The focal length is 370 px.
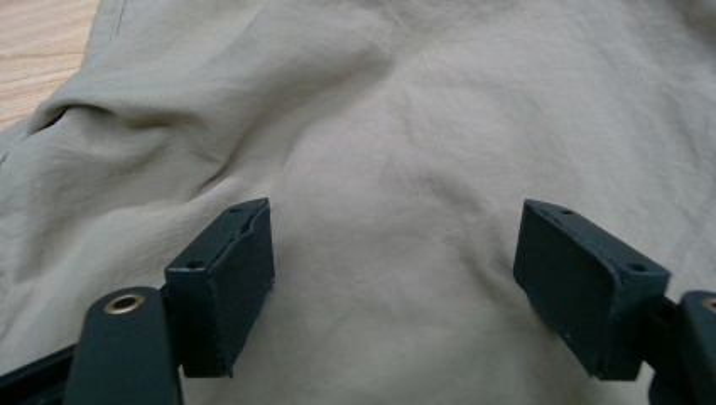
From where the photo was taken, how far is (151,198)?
11.3 cm

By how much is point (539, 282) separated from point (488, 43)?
112 mm

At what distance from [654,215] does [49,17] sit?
25.4 centimetres

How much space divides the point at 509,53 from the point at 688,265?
3.95 inches

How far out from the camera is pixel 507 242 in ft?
0.34

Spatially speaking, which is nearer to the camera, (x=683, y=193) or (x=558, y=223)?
(x=558, y=223)

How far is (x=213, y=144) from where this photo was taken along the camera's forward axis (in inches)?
4.72

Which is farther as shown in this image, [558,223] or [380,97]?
[380,97]

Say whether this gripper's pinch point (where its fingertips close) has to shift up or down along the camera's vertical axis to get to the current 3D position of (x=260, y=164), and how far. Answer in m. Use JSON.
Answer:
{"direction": "up", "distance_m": 0.019}

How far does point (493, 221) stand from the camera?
10.6cm

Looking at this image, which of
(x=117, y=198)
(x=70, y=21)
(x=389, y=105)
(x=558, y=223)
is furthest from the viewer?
(x=70, y=21)

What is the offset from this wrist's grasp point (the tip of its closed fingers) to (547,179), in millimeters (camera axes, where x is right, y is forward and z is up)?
(50, 3, 14)

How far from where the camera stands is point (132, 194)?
113 millimetres

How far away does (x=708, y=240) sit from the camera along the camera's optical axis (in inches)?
4.53

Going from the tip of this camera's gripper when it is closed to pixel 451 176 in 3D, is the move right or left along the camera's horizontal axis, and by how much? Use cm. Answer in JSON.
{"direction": "right", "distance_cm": 1.9}

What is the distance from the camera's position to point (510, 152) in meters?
0.12

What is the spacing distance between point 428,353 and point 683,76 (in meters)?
0.15

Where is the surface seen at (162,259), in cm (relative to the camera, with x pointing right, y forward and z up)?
(-5.1, 9.6, -1.5)

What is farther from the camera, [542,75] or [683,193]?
[542,75]

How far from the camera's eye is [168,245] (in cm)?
9.7

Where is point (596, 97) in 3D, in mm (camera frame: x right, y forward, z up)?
(95, 143, 41)

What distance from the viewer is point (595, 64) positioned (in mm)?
149

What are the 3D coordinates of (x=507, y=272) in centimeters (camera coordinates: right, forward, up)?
(4.1, 9.8, -1.9)

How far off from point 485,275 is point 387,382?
3.8 cm

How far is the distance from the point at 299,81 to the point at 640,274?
117 mm

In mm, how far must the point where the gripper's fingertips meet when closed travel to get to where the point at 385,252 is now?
11

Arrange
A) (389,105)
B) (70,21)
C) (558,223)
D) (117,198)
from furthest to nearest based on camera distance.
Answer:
(70,21)
(389,105)
(117,198)
(558,223)
